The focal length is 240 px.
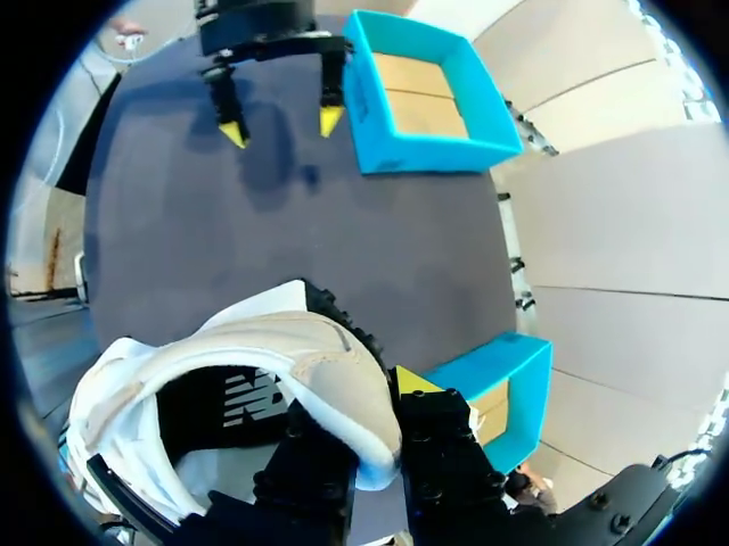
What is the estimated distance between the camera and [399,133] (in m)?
0.274

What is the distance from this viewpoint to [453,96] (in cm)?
46.6

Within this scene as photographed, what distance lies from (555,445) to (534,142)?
9.927ft

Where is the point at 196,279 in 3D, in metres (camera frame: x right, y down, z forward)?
(-0.301, -0.001, 0.309)

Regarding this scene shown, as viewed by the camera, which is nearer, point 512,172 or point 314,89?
point 314,89

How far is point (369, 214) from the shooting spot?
0.411m

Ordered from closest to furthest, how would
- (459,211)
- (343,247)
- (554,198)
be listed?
(343,247) → (459,211) → (554,198)

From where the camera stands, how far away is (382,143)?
0.303 meters

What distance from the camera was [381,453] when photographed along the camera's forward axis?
0.062m

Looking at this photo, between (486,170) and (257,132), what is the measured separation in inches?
20.42

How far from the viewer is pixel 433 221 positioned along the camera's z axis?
457 mm

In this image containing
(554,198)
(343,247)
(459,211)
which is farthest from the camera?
(554,198)

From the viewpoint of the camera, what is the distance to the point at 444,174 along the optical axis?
0.465 metres

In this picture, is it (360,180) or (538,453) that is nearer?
(360,180)

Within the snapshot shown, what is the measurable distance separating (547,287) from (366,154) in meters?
1.565

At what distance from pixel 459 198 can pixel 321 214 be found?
11.58 inches

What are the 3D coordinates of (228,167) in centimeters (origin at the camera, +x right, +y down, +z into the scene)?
(-26.0, -19.3, 31.9)

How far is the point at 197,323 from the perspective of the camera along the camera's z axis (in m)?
0.310

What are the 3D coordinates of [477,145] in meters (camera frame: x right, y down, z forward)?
(0.161, -0.223, 0.328)

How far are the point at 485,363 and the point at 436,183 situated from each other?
0.379 metres

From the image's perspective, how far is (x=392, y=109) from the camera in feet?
1.353

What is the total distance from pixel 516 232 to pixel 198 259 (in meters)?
1.765

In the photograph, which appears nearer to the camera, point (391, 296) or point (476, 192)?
point (391, 296)
